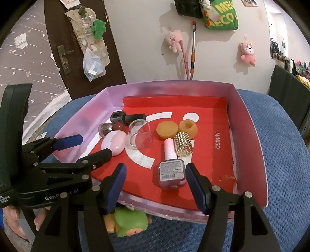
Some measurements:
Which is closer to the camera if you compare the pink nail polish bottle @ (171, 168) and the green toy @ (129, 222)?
green toy

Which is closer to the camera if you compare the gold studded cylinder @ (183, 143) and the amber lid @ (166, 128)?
gold studded cylinder

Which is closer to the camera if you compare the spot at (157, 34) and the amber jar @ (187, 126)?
amber jar @ (187, 126)

